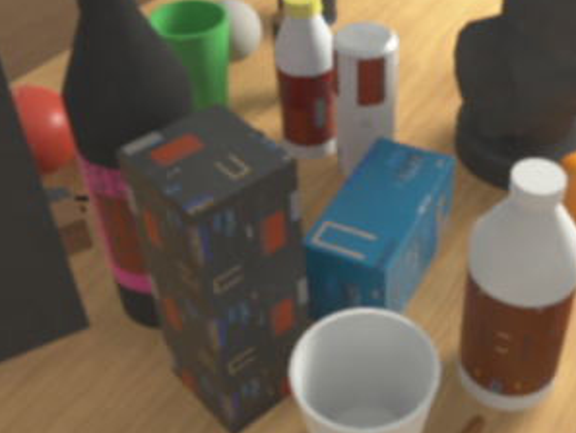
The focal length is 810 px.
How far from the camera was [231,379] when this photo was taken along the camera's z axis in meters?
0.504

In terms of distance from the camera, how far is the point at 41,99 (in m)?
0.707

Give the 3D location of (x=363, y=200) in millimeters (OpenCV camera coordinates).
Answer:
(54, -11, 579)

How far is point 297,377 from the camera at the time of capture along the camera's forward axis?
47.6cm

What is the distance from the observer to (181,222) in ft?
1.384

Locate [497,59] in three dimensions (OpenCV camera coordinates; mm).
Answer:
(165, -124, 622)

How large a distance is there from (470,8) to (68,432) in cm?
63.5

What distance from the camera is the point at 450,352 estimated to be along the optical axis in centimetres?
57.3

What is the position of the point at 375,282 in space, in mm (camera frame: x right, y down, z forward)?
(58, 44, 540)

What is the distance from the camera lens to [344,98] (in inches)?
25.80

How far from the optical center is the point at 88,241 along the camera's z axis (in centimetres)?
67.1

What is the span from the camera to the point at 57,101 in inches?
28.17

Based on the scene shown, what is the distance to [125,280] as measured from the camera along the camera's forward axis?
0.585 metres

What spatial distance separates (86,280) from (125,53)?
23.6 centimetres
